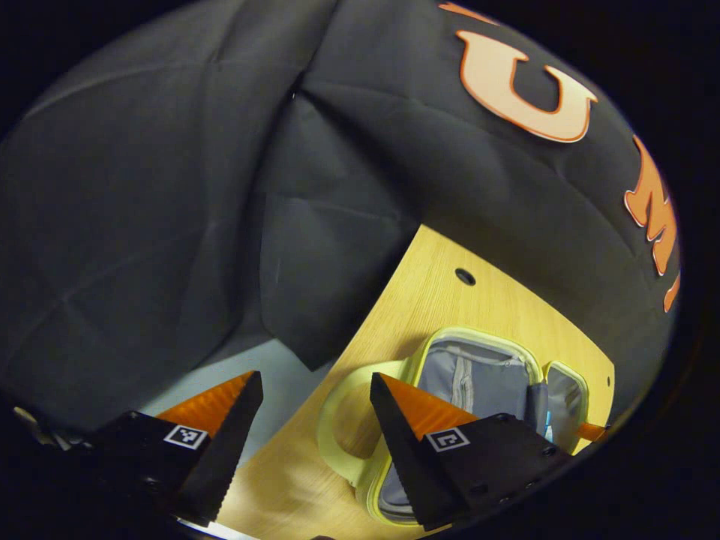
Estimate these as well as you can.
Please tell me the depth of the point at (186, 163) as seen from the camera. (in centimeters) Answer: About 36.9 centimeters.
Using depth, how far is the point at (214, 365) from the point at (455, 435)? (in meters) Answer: About 1.169 meters.
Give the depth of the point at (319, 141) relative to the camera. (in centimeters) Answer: About 57.8 centimeters.
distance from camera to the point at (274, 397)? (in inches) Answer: About 34.6 inches.
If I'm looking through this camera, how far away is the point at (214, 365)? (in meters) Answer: About 0.885 meters.
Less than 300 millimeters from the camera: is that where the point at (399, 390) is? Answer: Yes.
